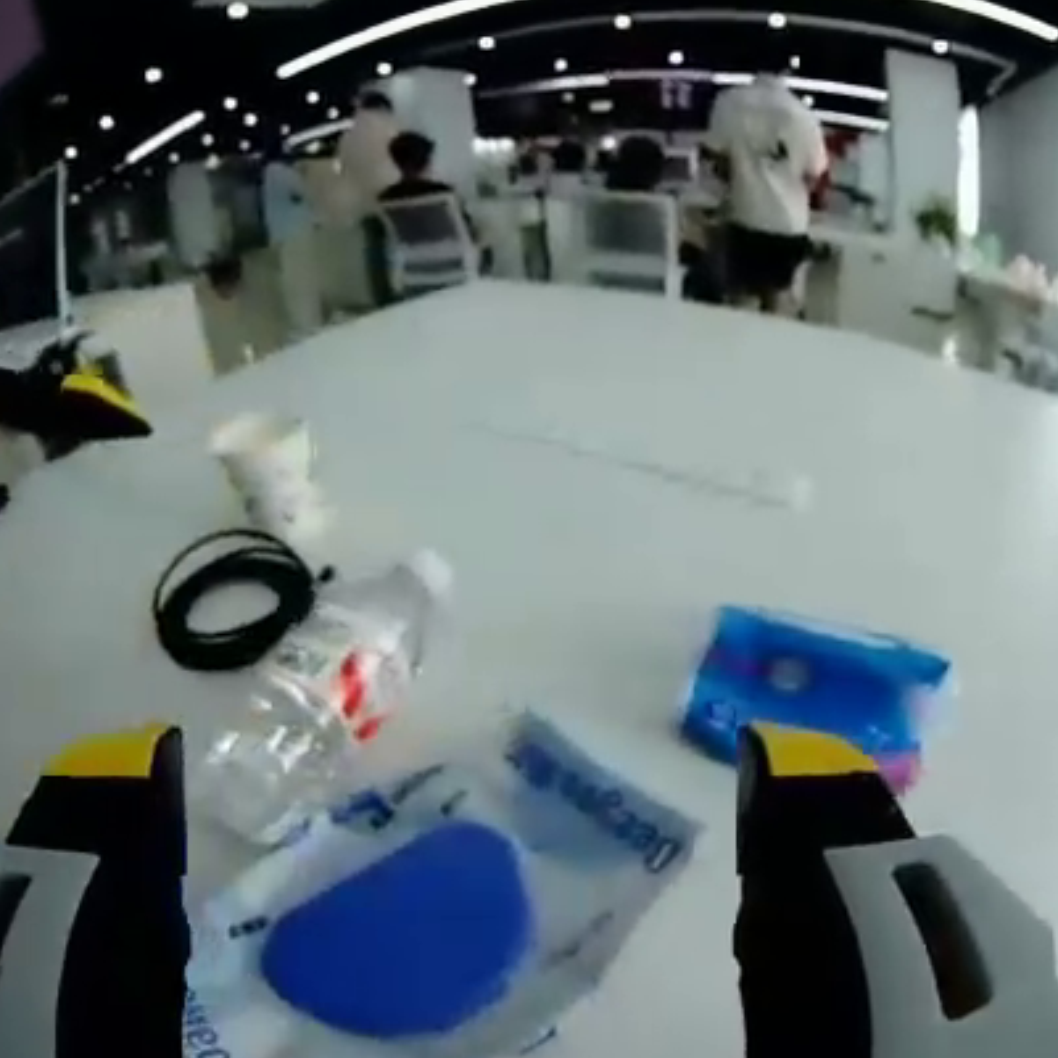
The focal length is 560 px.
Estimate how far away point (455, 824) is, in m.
0.197
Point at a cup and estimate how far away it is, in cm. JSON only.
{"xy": [267, 449], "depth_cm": 35.8}
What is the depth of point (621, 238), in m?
2.222
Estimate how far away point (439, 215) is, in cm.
263.6
